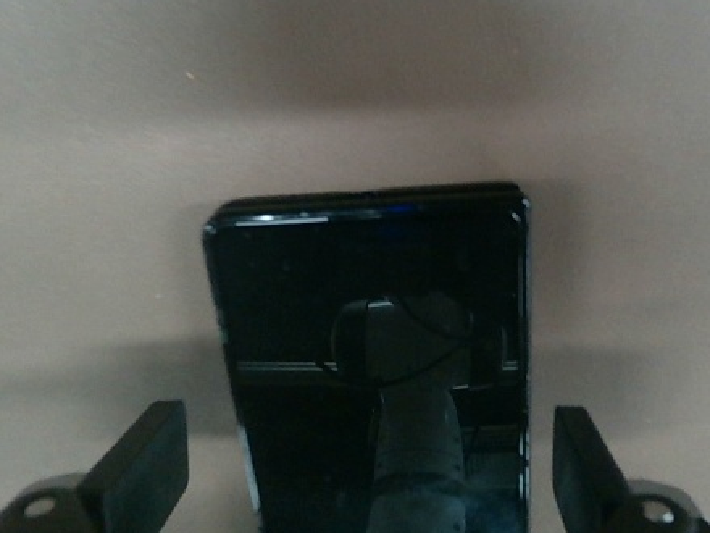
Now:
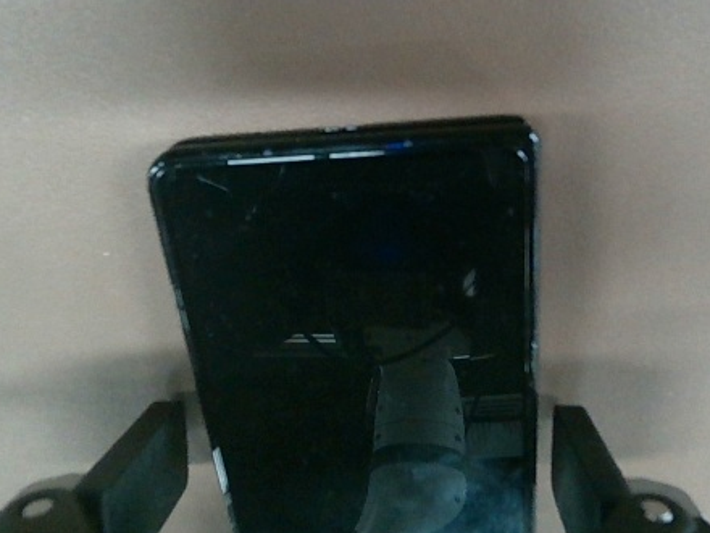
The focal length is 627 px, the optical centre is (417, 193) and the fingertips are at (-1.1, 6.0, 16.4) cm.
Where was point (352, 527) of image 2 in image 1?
out of view
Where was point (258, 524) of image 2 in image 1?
out of view
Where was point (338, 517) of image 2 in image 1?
out of view
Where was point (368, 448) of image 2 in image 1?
[370, 476]
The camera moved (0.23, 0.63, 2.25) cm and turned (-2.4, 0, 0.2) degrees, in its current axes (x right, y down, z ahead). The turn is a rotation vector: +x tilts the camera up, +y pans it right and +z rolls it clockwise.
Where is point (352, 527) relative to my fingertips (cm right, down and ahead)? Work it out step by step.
In image 1: out of view, so can't triangulate
Depth by eye ≈ 14.5 cm
Right of the camera = (x - centre x) · depth / focal length = (352 - 417) · 14.5 / 627 = -1.5 cm
Down from the camera = (y - centre y) · depth / focal length = (527 - 193) · 14.5 / 627 = 7.7 cm
Offset = (right, down, depth) - fingertips = (-1.5, 7.7, 14.5) - (-1.1, 6.0, 16.4) = (-0.4, 1.7, -1.9) cm
Between the fingers? maybe
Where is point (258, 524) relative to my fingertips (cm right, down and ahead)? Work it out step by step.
In image 1: out of view, so can't triangulate
Depth by eye ≈ 14.5 cm
Right of the camera = (x - centre x) · depth / focal length = (258 - 417) · 14.5 / 627 = -3.7 cm
Down from the camera = (y - centre y) · depth / focal length = (524 - 193) · 14.5 / 627 = 7.7 cm
Offset = (right, down, depth) - fingertips = (-3.7, 7.7, 14.5) - (-1.1, 6.0, 16.4) = (-2.6, 1.7, -1.9) cm
Between the fingers? maybe
